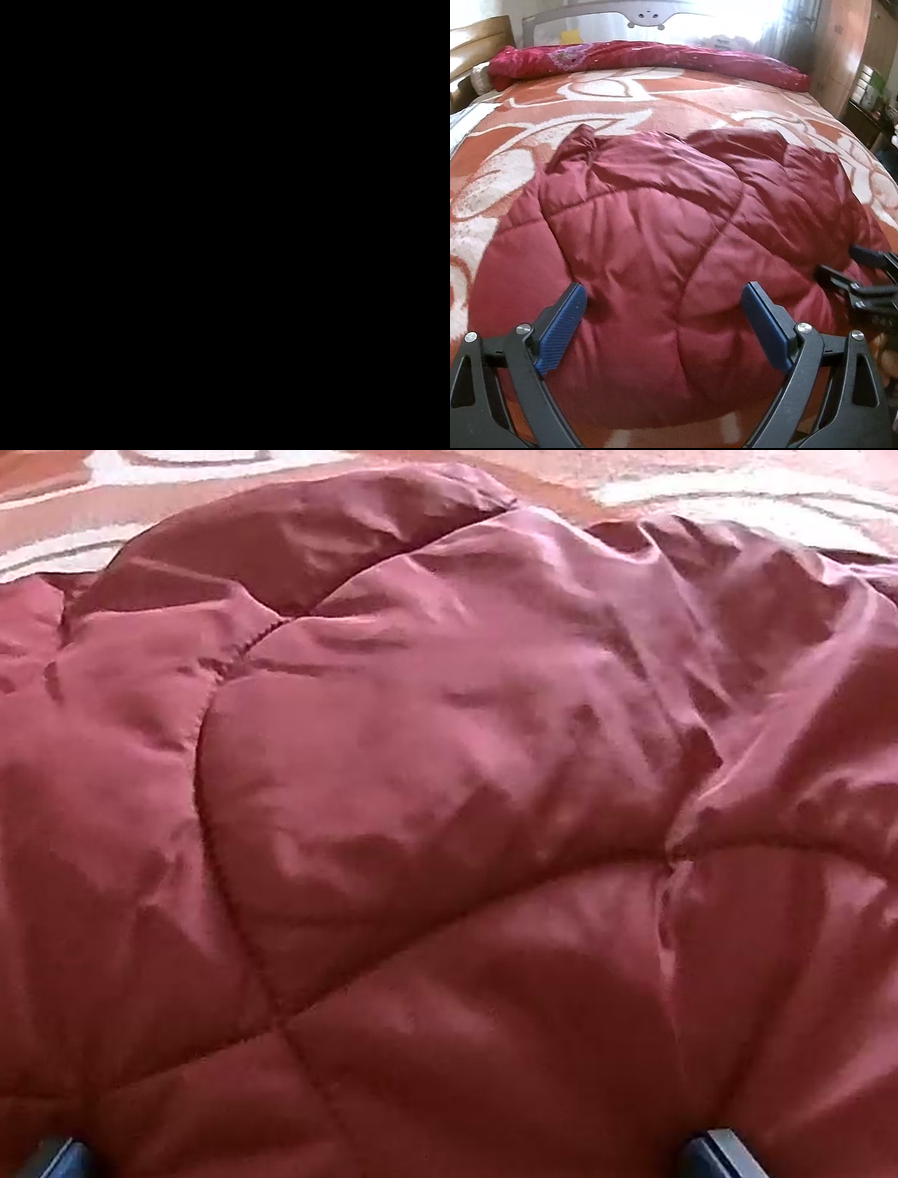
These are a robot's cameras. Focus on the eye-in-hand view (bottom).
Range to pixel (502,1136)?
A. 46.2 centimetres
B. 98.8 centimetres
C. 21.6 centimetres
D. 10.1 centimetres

D

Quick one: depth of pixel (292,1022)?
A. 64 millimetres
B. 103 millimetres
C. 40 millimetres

B

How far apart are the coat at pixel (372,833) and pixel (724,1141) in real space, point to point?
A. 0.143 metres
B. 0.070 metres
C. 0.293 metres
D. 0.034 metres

B

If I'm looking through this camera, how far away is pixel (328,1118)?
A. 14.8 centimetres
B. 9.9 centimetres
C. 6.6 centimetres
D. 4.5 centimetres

B

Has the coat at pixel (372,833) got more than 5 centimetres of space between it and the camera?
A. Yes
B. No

A

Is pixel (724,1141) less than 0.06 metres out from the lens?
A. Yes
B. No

B

